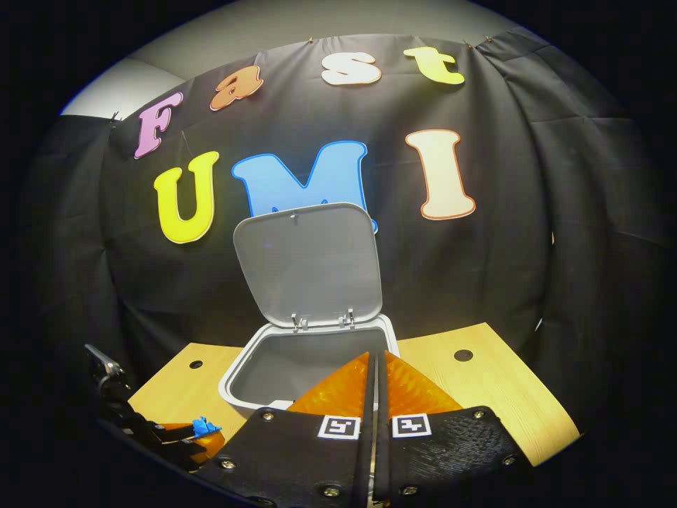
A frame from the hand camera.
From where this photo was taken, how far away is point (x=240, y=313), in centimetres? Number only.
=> 61.6
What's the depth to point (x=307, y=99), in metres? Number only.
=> 0.491
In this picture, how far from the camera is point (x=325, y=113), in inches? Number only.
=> 19.7
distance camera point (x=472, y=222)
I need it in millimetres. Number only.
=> 540
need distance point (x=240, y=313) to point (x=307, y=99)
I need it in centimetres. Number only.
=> 71.7
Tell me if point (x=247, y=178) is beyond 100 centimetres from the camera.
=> nope
